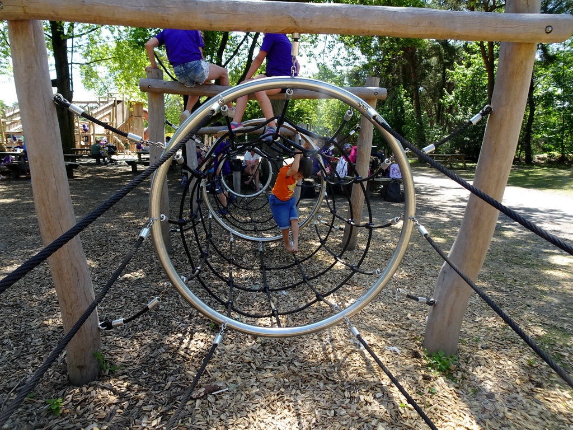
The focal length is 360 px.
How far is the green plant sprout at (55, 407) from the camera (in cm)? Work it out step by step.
Endpoints: (59, 397), (59, 415)
Actual size ~ 8.7 cm
Size in pixels = 415 - 397 = 18 px
Distance from the camera = focal length * actual size / size in pixels = 360 * 8.7 / 18 = 174.0 cm
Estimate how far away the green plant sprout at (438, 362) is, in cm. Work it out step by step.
Endpoints: (423, 352), (456, 363)
Actual size ~ 20.4 cm
Size in pixels = sqrt((456 - 423)**2 + (363 - 352)**2) = 35 px
Distance from the camera = focal length * actual size / size in pixels = 360 * 20.4 / 35 = 209.8 cm
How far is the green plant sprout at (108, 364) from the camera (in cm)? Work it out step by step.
Endpoints: (94, 353), (117, 370)
Actual size ~ 15.1 cm
Size in pixels = sqrt((117 - 94)**2 + (370 - 353)**2) = 29 px
Distance from the camera = focal length * actual size / size in pixels = 360 * 15.1 / 29 = 187.4 cm
